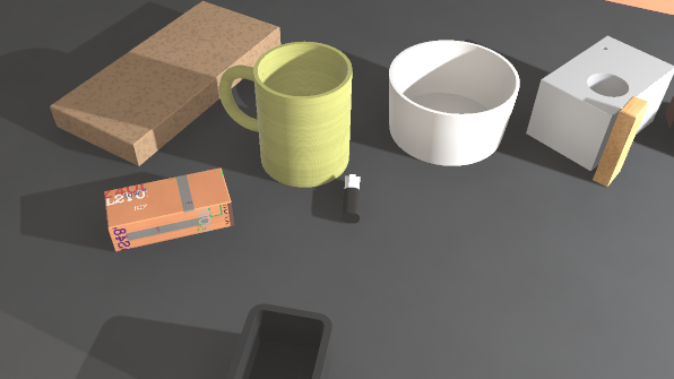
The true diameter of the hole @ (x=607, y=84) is 1.2 inches.
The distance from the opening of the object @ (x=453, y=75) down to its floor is 2.0 inches.
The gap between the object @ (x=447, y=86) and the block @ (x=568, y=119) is 0.6 inches.
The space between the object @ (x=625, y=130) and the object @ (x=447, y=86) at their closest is 2.9 inches.
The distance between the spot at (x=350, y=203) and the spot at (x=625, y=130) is 8.1 inches.
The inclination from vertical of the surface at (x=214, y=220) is 0°.
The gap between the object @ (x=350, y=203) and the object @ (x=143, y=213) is 3.2 inches.
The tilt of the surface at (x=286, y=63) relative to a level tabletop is 90°.
